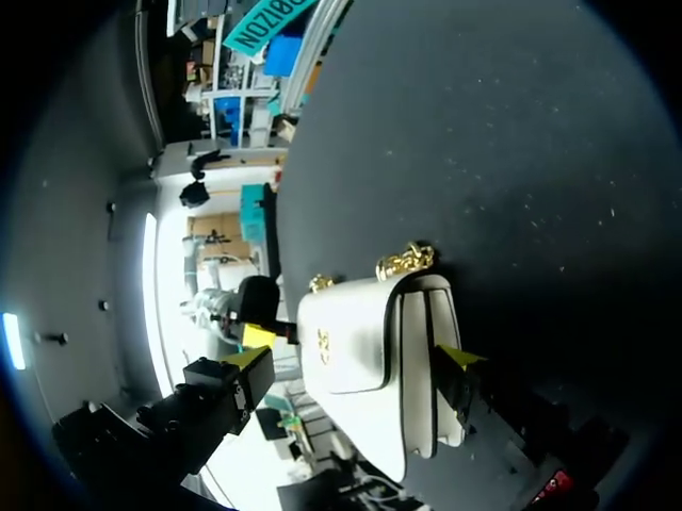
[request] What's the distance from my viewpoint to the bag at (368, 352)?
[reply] I'd say 118 mm.
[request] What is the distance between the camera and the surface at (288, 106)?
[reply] Maybe 804 mm.
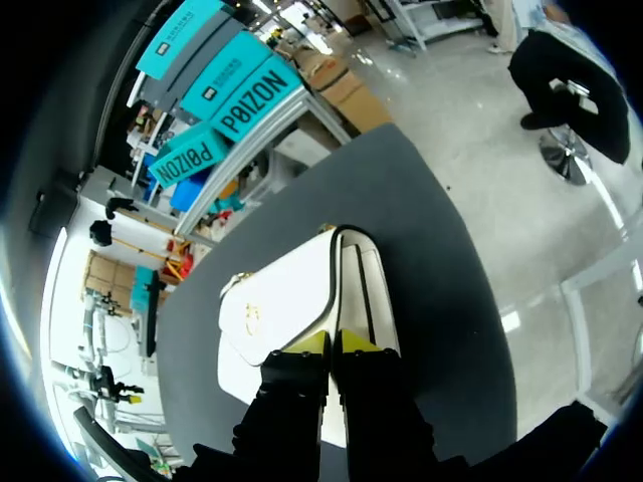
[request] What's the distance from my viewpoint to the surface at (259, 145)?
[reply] I'd say 705 mm.
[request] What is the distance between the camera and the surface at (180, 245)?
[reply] Maybe 3044 mm.
